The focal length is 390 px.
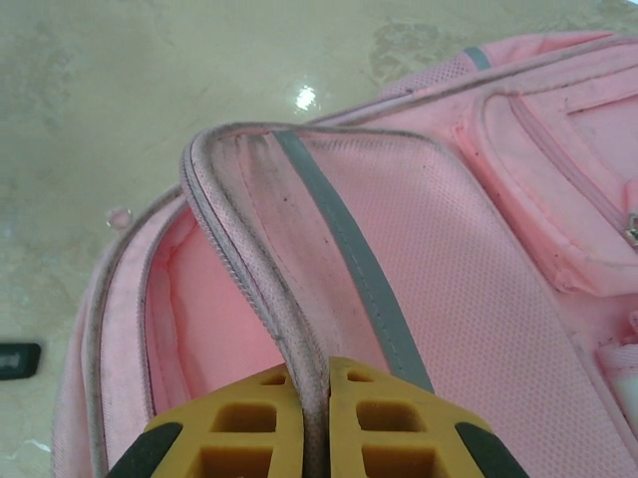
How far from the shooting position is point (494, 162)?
0.194 metres

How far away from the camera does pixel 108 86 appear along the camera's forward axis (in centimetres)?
36.0

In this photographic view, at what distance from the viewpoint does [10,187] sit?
330 millimetres

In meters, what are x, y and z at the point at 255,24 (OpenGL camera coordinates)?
(-0.063, 0.204, -0.369)

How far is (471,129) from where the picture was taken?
0.206m

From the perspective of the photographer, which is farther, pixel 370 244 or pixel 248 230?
pixel 370 244

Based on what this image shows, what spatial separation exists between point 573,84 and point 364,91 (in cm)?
15.9

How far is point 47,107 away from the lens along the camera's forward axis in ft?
1.175

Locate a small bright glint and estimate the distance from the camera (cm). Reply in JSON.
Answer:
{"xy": [304, 97], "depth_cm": 33.4}

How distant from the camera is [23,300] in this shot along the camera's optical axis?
291 mm

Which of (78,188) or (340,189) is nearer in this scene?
(340,189)

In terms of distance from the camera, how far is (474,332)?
168 mm

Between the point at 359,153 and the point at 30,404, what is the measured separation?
0.276 m

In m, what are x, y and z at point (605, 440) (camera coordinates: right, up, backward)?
(0.111, -0.080, -0.151)

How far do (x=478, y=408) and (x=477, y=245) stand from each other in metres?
0.072

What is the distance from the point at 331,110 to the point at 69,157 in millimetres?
230

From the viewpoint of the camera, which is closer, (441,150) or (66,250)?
(441,150)

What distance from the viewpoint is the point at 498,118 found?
8.09 inches
